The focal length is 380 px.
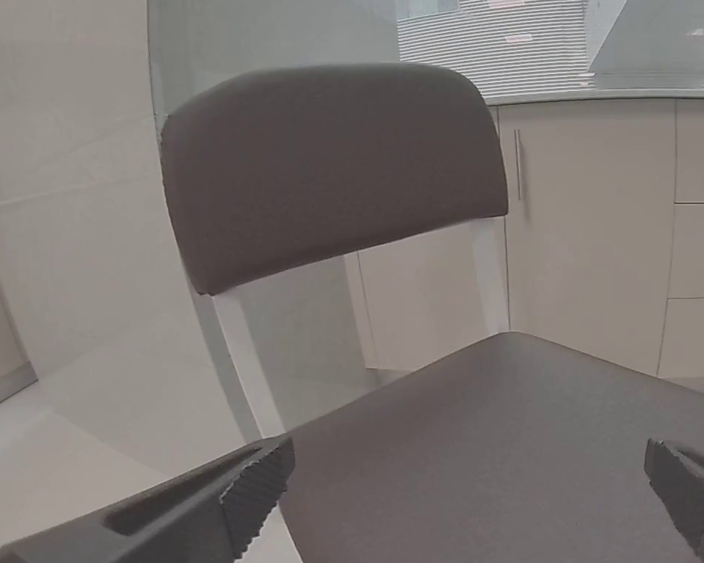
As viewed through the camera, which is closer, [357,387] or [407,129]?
[407,129]

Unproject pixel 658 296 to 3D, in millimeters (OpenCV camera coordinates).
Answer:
(673, 45, 669)

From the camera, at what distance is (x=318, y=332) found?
914mm

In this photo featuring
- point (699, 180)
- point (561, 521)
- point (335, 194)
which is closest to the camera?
point (561, 521)

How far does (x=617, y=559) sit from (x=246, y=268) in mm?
370

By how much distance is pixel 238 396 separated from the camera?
2.196 feet

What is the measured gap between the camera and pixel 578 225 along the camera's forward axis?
0.71m

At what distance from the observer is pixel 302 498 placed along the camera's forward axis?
0.31m

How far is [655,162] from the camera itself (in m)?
0.58

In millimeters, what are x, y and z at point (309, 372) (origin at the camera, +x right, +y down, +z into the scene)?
(-102, 208, 890)

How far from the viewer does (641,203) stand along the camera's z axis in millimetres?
625

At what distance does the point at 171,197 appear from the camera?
13.07 inches

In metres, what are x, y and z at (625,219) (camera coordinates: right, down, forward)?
(0.567, -0.128, 0.654)

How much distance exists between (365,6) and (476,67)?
19.83 inches

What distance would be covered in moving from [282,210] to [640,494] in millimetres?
385

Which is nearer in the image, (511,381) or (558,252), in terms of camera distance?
(511,381)

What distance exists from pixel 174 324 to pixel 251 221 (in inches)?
14.99

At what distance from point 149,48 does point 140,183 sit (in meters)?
0.20

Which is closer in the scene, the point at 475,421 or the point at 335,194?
the point at 475,421

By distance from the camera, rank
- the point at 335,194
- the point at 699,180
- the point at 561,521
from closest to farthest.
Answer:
the point at 561,521 → the point at 335,194 → the point at 699,180

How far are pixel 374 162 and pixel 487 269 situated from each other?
22.9 cm

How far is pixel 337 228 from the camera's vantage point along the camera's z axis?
1.268 ft

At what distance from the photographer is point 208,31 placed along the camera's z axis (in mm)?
568
